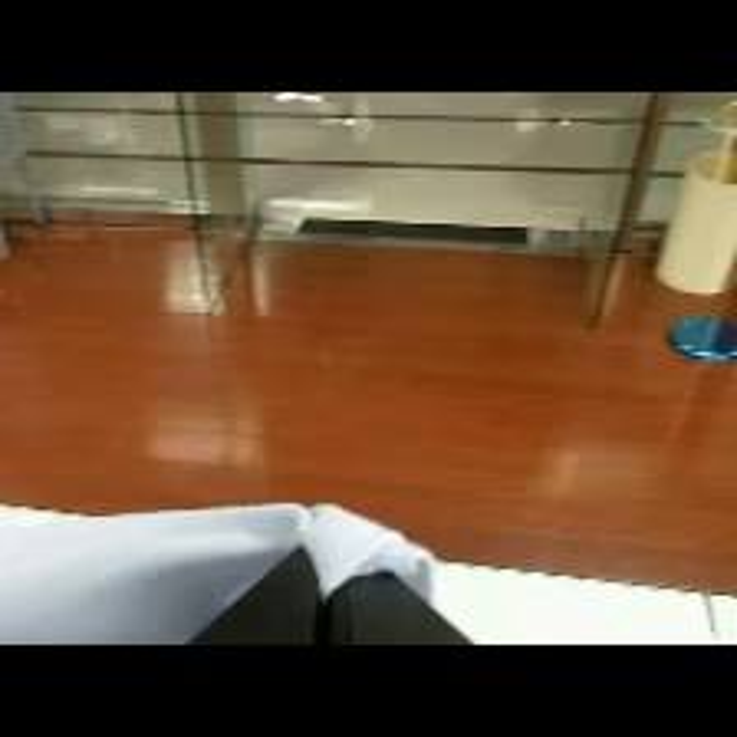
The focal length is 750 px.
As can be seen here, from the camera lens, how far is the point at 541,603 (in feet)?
2.780

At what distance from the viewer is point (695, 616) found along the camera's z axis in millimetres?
832

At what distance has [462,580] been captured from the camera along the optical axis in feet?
2.867

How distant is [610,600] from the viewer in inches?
33.34

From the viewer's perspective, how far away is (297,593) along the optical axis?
15.6cm
